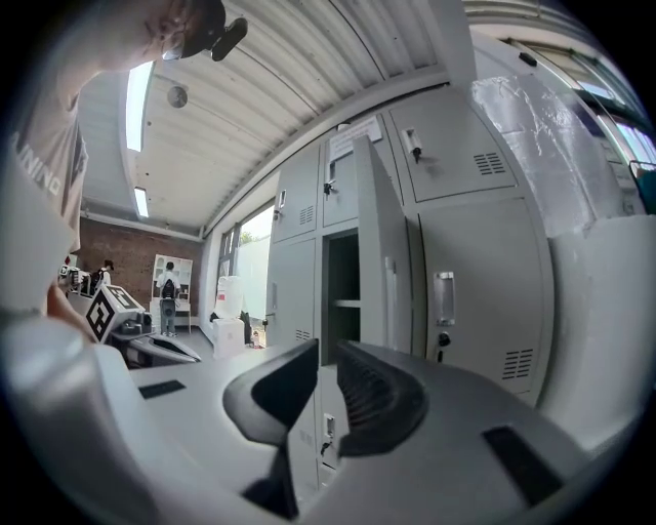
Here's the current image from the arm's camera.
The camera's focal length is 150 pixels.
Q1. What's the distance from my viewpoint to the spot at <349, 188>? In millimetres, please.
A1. 472 mm

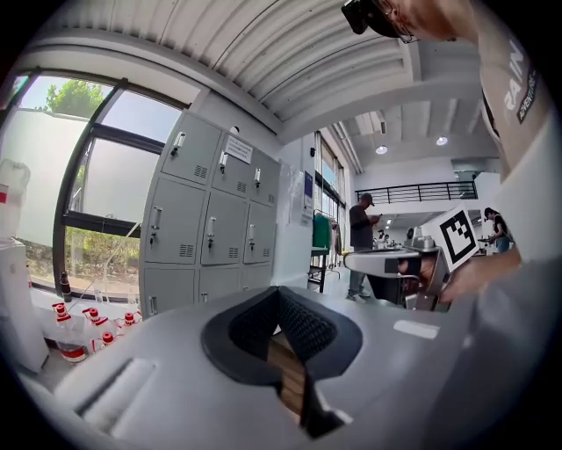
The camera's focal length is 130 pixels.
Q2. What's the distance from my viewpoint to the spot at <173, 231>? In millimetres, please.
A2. 565 mm

